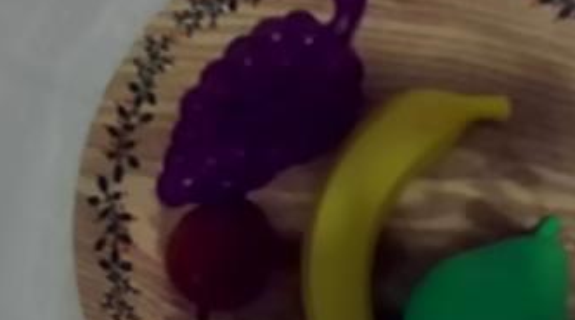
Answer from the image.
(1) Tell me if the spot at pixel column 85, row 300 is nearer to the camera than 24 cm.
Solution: no
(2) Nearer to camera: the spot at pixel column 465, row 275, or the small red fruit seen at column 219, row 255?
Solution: The spot at pixel column 465, row 275, by the look of it.
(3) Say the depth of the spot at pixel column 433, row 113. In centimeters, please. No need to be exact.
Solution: Roughly 28 cm from the viewpoint.
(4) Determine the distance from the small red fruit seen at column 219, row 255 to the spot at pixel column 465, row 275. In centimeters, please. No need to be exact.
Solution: About 10 cm.
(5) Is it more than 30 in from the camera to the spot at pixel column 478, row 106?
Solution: no
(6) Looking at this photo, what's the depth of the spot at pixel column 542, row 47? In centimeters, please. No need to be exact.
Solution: It's 29 cm away.
